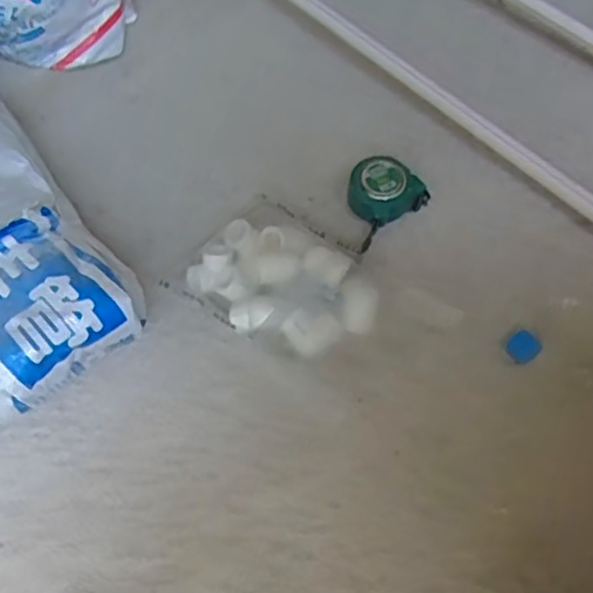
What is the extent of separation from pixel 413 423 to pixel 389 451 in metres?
0.030

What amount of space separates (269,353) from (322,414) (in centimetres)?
7.2

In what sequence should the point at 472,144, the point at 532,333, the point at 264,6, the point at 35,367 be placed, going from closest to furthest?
the point at 35,367 → the point at 532,333 → the point at 472,144 → the point at 264,6

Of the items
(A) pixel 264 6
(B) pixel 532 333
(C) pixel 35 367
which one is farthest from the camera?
(A) pixel 264 6

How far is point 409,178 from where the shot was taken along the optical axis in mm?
665

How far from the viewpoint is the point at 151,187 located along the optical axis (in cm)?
78.4

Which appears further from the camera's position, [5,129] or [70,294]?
[5,129]

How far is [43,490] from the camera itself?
0.594m

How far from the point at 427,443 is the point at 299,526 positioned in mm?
123

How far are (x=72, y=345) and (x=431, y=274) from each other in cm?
31.9

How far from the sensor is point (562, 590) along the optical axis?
52.0 centimetres

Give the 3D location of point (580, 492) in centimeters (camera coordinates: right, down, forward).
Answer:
(22.2, 15.3, 55.3)

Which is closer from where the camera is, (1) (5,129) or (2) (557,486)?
(2) (557,486)

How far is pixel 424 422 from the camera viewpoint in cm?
58.2

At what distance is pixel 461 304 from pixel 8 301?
1.247 feet

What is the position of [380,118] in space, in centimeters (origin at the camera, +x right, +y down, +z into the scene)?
(9.3, -19.5, 76.5)

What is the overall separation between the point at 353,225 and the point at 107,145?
0.326 meters

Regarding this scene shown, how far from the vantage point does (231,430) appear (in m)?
0.602

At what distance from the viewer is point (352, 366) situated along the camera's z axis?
0.606m

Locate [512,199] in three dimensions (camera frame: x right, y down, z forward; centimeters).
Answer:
(20.7, -9.3, 67.1)

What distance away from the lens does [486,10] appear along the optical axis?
83.2cm

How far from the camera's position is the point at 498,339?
60.7 centimetres

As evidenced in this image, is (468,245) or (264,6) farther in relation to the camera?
(264,6)
